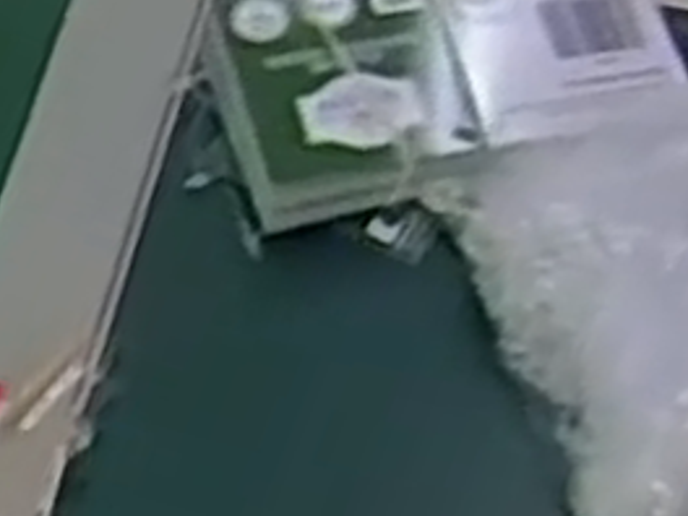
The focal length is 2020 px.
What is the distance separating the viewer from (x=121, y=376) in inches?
21.72

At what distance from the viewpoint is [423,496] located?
0.530 metres

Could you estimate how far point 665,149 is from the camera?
544 mm

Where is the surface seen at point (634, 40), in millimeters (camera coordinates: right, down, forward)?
(84, -63, 588)

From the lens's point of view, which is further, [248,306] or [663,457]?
[248,306]

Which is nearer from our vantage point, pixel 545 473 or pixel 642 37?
pixel 545 473

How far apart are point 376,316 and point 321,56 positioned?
0.255 feet

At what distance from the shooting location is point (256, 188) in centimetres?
56.7

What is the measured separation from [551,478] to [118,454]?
4.49 inches

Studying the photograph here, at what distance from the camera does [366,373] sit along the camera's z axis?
0.551m

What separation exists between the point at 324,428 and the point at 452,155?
0.276 ft

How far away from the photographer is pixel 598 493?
1.702 ft

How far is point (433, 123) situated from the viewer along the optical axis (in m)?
0.567

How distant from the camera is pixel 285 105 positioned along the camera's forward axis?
57.2cm

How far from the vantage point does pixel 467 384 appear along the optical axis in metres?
0.549

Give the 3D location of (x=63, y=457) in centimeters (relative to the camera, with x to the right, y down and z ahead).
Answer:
(-7.5, 5.4, 54.1)

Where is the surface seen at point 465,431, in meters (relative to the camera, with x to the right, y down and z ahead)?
(0.032, 0.046, 0.540)

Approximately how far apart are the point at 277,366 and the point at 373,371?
0.026 m

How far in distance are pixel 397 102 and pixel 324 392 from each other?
3.36 inches

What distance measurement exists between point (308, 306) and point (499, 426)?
64 millimetres

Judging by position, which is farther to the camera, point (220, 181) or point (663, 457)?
point (220, 181)
